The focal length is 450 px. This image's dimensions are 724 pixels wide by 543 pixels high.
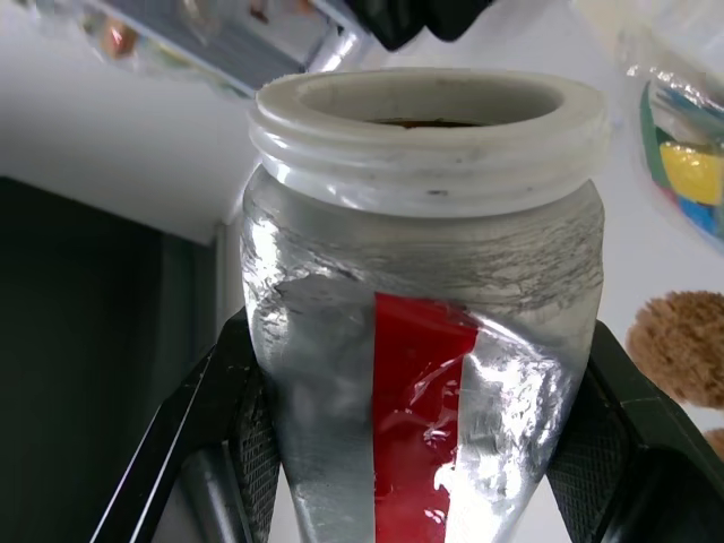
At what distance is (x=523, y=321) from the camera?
0.181ft

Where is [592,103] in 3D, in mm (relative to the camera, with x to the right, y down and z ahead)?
(32, -23, 61)

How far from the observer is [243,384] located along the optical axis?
65mm

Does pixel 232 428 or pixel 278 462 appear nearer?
pixel 232 428

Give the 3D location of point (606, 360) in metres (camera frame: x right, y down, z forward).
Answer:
(0.038, 0.013, 0.068)

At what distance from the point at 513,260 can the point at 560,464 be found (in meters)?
0.043

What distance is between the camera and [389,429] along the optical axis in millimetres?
62

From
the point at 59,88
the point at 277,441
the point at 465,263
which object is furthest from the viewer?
the point at 59,88

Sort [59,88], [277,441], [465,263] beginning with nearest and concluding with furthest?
[465,263]
[277,441]
[59,88]

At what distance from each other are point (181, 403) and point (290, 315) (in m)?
0.021

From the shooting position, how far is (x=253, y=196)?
63mm

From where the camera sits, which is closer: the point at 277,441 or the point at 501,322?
the point at 501,322

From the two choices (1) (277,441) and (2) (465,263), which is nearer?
(2) (465,263)

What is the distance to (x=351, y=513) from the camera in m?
0.074

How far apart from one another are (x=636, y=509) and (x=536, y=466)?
0.014 metres

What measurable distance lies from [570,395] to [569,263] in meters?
0.021

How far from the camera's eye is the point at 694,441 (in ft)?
0.187

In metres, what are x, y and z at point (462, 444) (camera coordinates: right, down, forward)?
(0.014, 0.024, 0.063)

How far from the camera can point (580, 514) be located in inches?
2.71

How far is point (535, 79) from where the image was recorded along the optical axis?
0.065m

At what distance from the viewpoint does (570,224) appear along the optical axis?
0.187 ft
